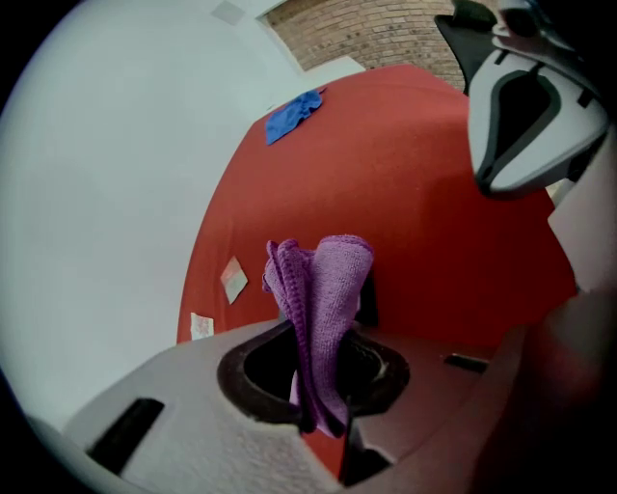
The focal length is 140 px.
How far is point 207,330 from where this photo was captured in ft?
0.808

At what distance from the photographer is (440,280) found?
112 mm

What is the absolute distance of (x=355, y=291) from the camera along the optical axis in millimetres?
84

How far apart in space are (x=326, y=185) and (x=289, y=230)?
92mm

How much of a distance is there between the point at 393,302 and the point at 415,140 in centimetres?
24.3

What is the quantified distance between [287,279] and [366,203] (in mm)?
150

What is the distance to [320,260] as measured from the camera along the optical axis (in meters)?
0.094

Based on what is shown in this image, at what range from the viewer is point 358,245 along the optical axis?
0.090 metres

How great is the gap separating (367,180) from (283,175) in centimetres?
17.9

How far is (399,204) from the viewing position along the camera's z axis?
15.6 centimetres

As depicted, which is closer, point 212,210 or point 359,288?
point 359,288

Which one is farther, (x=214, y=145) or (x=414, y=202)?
(x=214, y=145)

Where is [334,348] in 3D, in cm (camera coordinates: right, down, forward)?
(1.3, 5.5, 6.8)

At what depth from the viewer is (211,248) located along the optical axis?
33.5 centimetres

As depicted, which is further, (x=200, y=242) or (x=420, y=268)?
(x=200, y=242)

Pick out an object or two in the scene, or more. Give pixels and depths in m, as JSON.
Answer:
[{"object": "cloth", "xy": [324, 299], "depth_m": 0.080}]

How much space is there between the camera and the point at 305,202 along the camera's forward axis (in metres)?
0.230

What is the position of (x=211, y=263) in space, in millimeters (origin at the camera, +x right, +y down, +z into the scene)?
(-237, 42, 311)
